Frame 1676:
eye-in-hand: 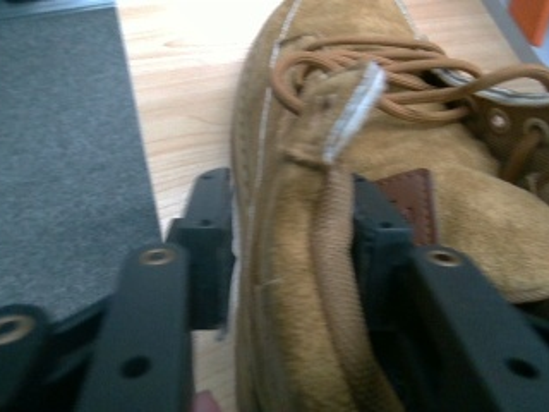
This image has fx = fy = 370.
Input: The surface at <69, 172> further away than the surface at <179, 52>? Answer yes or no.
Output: Yes
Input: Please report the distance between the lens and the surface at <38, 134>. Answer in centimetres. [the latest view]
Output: 86.2
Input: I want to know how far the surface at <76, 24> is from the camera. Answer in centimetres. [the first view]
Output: 98.2
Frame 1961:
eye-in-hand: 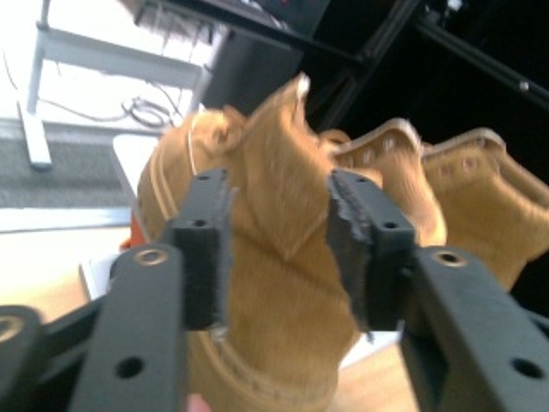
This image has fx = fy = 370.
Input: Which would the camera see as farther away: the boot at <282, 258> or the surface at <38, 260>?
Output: surface at <38, 260>
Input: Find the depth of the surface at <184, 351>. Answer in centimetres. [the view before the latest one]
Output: 5.5
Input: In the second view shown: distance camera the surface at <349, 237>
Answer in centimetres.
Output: 9.0
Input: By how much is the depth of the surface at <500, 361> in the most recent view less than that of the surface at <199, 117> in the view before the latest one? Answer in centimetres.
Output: 18.5
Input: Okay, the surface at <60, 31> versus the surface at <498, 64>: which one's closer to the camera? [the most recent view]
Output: surface at <498, 64>
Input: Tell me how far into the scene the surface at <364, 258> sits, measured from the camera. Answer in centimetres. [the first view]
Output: 8.2
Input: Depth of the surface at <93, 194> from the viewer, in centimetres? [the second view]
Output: 137.9
